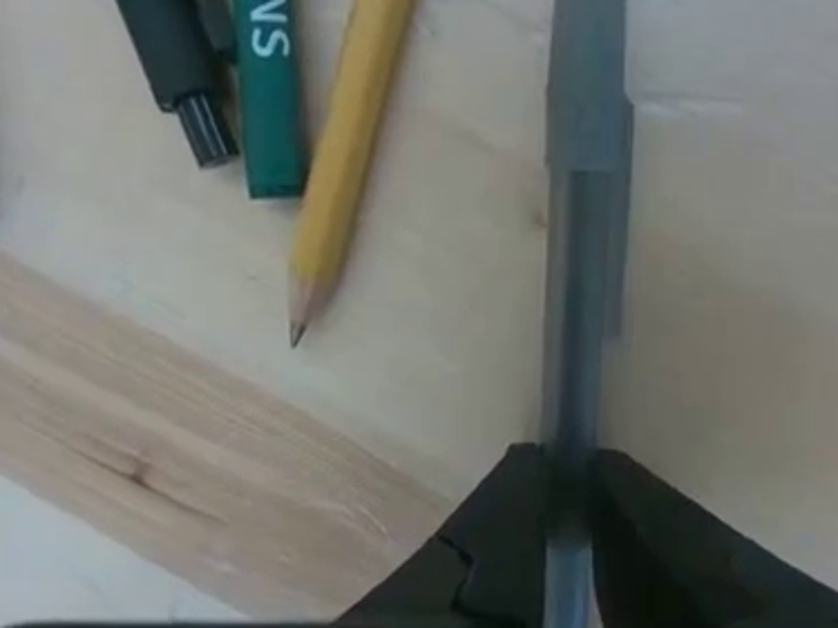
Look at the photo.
Is it an upward or downward move in the gripper's image to point at the yellow pencil seen at (349, 121)?
Up
Based on this wrist cam shot, is the yellow pencil seen at (349, 121) left of where the TCP is now? Reply YES or NO.
YES
How far should I advance the hand so its fingertips are level with the yellow pencil seen at (349, 121)?
0.3in
depth of the grey pen seen at (584, 211)
3.8in
